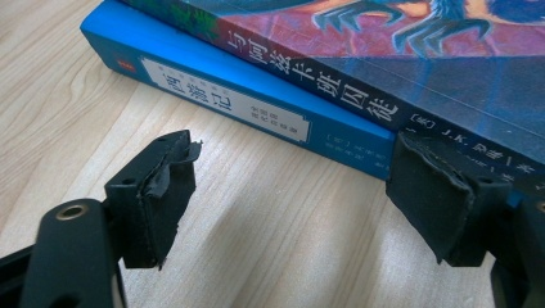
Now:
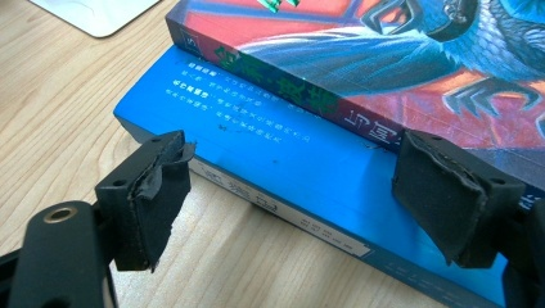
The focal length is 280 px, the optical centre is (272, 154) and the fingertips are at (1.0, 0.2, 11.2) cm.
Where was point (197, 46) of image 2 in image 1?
out of view
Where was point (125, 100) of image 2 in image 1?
[92, 16]
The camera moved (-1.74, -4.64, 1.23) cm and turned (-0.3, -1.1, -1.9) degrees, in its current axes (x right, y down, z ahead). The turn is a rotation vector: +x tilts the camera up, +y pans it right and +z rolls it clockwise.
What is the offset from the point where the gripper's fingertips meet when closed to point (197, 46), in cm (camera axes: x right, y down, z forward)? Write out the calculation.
In image 1: out of view, so can't triangulate
Estimated depth ~ 12.5 cm
Right of the camera = (x - centre x) * depth / focal length = (197 - 272) * 12.5 / 280 = -3.3 cm
Down from the camera = (y - centre y) * depth / focal length = (46 - 154) * 12.5 / 280 = -4.8 cm
Offset = (right, down, depth) - fingertips = (-3.3, -4.8, 12.5) - (1.0, 0.2, 11.2) = (-4.3, -5.0, 1.3) cm
Is that point where the fingertips would close? no
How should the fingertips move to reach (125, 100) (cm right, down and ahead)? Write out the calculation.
In image 1: (92, 16)
Lens distortion: small
Corrected for the turn = (92, 16) rotated by (0.3, 1.1, 1.9) degrees = (104, 10)
Parallax in y = 10 - 100 = -90 px
Pixels from centre = 10 - 154 = -144 px
Depth = (focal length * move down - pixels from centre * move ahead) / parallax = (280 * (-4.64) - (-144) * 1.23) / (-90) = (-1299.2 - (-177.12)) / (-90) = -1122.08 / (-90) = 12.5 cm
Right of the camera = (x - centre x) * depth / focal length = (125 - 272) * 12.5 / 280 = -6.6 cm
Down from the camera = (y - centre y) * depth / focal length = (100 - 154) * 12.5 / 280 = -2.4 cm
Offset = (right, down, depth) - fingertips = (-6.6, -2.4, 12.5) - (1.0, 0.2, 11.2) = (-7.6, -2.6, 1.3) cm
Is that point where the fingertips would close? no
